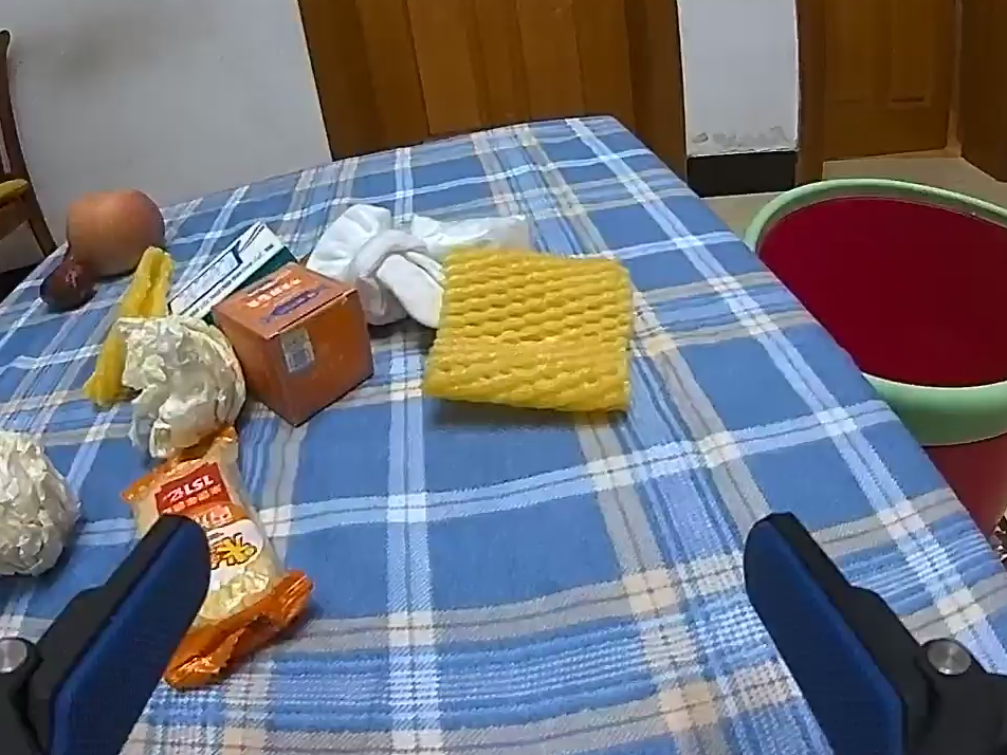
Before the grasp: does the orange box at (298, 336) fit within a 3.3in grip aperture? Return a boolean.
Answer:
true
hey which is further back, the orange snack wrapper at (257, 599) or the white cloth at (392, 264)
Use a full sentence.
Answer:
Seen from the camera, of the orange snack wrapper at (257, 599) and the white cloth at (392, 264) the further one is the white cloth.
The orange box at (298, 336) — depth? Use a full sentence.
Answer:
The orange box at (298, 336) lies at roughly 24.2cm from the camera.
